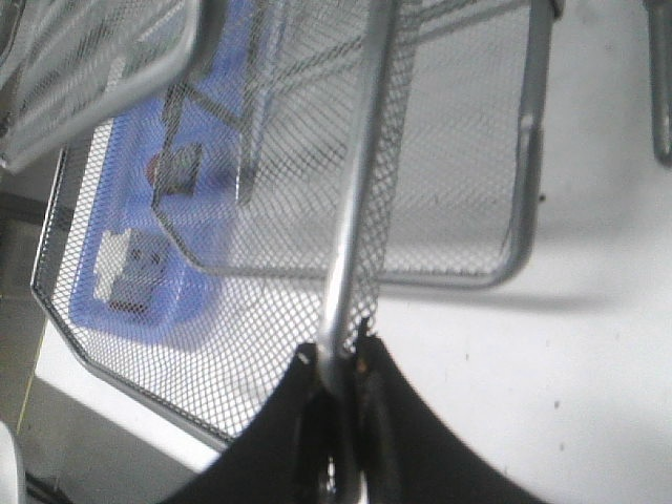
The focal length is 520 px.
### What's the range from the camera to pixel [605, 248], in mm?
191 mm

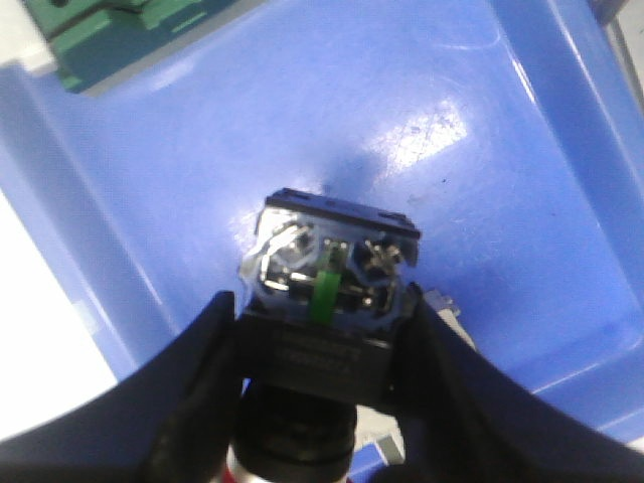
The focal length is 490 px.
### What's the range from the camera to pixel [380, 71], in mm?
240 mm

